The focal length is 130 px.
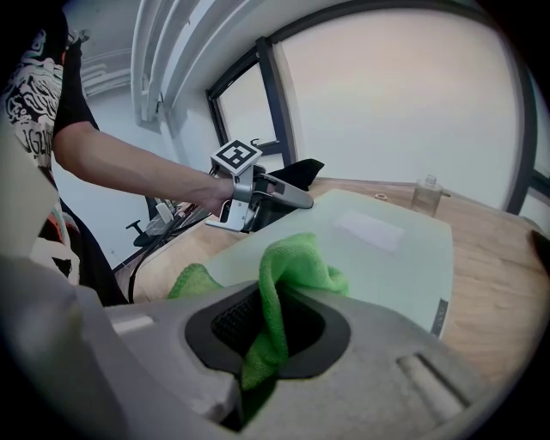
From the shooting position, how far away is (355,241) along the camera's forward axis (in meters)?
0.143

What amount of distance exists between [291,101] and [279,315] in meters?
1.160

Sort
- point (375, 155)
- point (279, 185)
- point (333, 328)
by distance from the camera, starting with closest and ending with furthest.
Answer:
point (333, 328) → point (279, 185) → point (375, 155)

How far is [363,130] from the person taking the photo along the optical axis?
59.5cm

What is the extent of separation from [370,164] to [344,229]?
813mm

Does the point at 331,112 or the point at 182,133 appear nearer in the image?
the point at 331,112

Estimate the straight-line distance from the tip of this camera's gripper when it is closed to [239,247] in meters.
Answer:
0.079

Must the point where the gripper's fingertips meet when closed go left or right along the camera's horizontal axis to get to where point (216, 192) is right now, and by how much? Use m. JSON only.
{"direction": "left", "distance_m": 0.080}

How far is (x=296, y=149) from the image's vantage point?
96.5 centimetres

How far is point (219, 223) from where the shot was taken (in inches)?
7.53

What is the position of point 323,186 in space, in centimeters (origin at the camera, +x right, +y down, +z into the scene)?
(18.8, -11.6, 45.1)

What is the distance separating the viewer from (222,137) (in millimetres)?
1341

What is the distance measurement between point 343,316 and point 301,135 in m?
1.091

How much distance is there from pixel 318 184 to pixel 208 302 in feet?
1.662

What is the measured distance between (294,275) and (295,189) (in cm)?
14.9

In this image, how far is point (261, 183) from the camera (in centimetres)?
20.6

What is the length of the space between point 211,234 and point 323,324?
0.342 m

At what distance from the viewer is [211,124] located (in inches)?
49.12

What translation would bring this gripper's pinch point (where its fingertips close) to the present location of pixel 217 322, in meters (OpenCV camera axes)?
(-0.021, 0.000, -0.053)

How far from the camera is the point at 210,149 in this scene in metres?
1.351

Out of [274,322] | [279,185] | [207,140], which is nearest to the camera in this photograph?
[274,322]

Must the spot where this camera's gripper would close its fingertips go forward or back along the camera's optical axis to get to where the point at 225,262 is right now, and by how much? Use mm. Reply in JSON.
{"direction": "forward", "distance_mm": 48}

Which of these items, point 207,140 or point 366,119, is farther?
point 207,140

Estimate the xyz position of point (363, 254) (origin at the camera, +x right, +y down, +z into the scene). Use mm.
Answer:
(100, 40, 124)

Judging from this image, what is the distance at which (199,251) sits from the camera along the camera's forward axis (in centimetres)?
28.4

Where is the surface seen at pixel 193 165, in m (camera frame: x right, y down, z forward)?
(-1.149, -0.781, 1.664)
